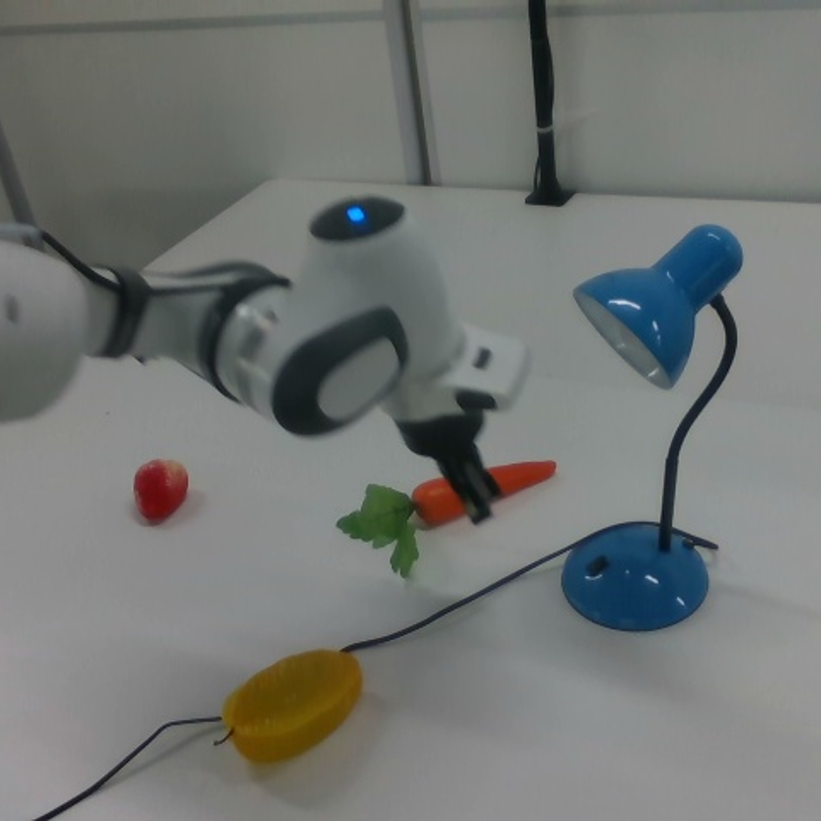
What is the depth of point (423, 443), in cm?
85.7
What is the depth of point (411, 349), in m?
0.78
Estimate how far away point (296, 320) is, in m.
0.71
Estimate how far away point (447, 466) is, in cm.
89.5
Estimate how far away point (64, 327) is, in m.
0.57
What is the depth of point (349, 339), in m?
0.71
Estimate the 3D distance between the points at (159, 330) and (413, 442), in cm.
22.8
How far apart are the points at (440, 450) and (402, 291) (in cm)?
17.0
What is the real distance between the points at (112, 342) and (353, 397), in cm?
17.2
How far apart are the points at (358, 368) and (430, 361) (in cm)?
8.4
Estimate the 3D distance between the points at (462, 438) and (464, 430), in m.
0.008
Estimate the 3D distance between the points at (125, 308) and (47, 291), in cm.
15.6
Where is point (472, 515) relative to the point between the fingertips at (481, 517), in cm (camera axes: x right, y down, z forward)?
-0.9, -0.3, -1.6
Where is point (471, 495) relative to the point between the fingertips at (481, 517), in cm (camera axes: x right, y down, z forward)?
-1.4, -2.8, -9.1
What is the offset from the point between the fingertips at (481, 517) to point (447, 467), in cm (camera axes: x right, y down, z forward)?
-3.4, -5.1, -8.4
